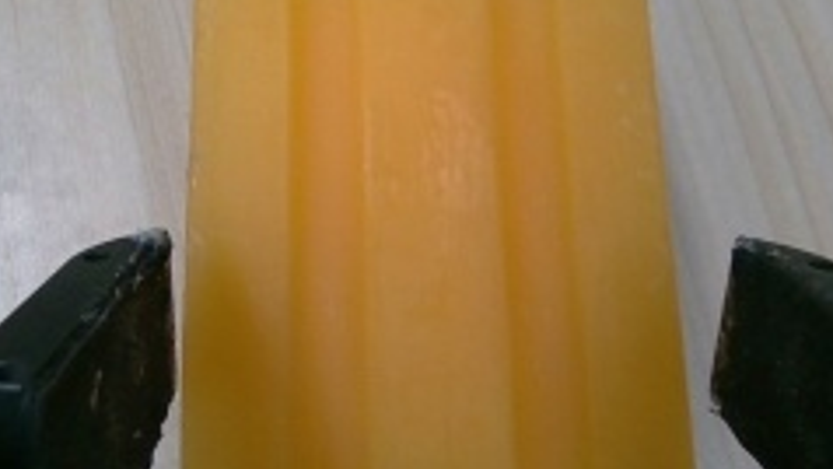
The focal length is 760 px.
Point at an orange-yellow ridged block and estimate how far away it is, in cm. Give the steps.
Position in the image: (435, 421)
Endpoints: (190, 243), (666, 243)
Span in the image = 666 - 190 = 476 px
True span ≈ 6.8 cm
Depth = focal length * true span / span in the image = 760 * 6.8 / 476 = 10.9 cm
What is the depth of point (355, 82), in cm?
11.5
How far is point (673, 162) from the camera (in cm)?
20.3
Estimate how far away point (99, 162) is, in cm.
19.9
